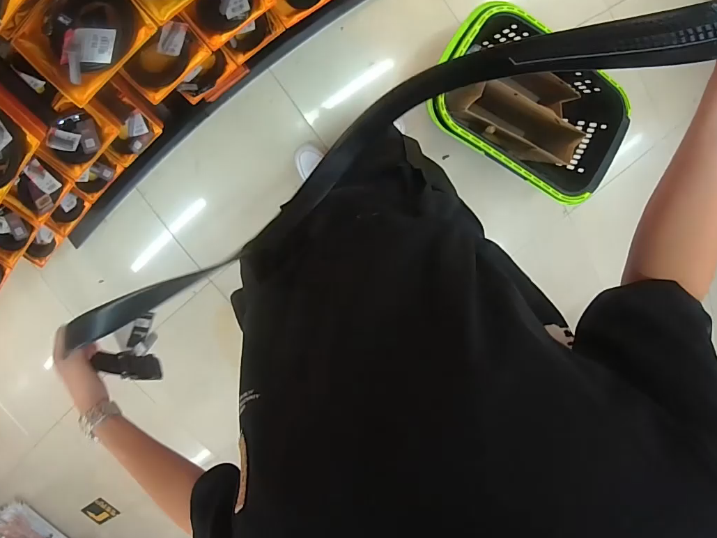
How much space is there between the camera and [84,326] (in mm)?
444

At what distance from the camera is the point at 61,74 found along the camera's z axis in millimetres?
425

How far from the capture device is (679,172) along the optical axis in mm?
244

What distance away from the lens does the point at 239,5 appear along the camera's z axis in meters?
0.664

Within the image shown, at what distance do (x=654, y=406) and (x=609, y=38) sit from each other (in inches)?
8.85

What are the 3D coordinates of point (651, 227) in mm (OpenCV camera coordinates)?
(237, -32, 291)

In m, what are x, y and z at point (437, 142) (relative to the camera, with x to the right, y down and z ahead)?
(0.265, -0.434, 1.412)

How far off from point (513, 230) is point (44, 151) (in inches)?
63.29

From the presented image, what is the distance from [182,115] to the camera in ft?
4.026

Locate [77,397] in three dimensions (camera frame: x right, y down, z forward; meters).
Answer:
(-0.371, 0.168, 0.454)

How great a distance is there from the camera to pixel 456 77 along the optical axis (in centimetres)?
36.7

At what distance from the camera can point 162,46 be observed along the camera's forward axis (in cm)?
65.3

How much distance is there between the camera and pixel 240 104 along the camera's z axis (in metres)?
1.288

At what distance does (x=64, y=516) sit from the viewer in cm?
206.7

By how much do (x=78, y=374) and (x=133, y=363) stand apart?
0.140 m
